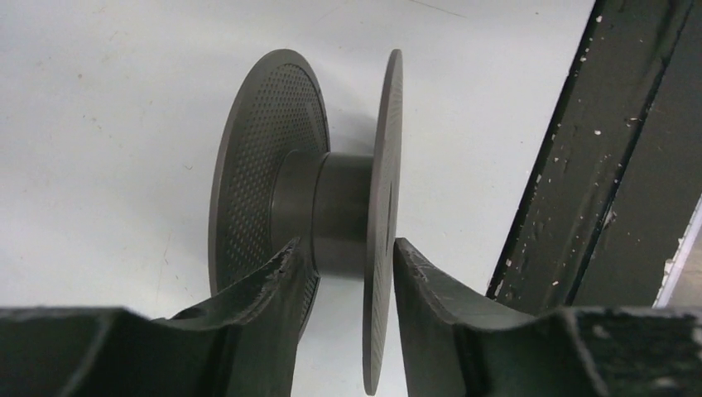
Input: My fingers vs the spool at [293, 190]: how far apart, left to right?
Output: Left: 3.0 cm.
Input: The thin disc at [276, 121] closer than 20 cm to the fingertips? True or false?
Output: True.
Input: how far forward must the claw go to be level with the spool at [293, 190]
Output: 4.4 cm.
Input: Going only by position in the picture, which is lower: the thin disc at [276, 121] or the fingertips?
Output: The fingertips.
